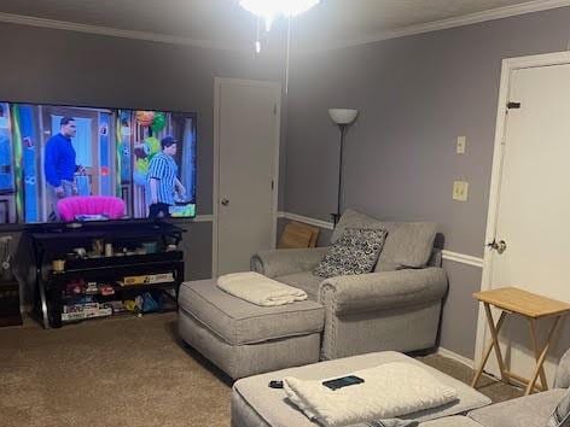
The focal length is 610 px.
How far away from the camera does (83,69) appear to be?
505 cm

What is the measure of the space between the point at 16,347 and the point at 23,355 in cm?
17

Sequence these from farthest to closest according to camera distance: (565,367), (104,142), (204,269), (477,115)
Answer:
(204,269) > (104,142) > (477,115) > (565,367)

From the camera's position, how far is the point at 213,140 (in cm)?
572

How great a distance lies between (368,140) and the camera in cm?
501

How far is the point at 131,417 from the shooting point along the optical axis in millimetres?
3191

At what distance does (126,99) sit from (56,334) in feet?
6.77

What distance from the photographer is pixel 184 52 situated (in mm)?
5479

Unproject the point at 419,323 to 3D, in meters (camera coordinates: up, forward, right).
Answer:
(-0.77, 4.18, 0.93)

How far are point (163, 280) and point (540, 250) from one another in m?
2.94

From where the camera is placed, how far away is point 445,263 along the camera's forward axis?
4.30 metres

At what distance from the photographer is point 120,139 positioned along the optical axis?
496cm

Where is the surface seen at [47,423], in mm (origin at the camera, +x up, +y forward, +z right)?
(-1087, 3090, -1224)

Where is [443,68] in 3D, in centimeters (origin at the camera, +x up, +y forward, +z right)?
(102, 431, 111)

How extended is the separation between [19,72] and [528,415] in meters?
4.33

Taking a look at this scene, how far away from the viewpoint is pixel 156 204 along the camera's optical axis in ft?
17.0

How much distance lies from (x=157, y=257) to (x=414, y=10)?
8.98 feet

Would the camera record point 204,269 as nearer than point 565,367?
No

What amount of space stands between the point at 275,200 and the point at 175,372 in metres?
2.61

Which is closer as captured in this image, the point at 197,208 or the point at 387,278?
the point at 387,278

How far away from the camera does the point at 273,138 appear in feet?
19.8

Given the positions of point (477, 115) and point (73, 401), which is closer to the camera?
point (73, 401)

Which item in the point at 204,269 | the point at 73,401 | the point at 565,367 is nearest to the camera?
the point at 565,367
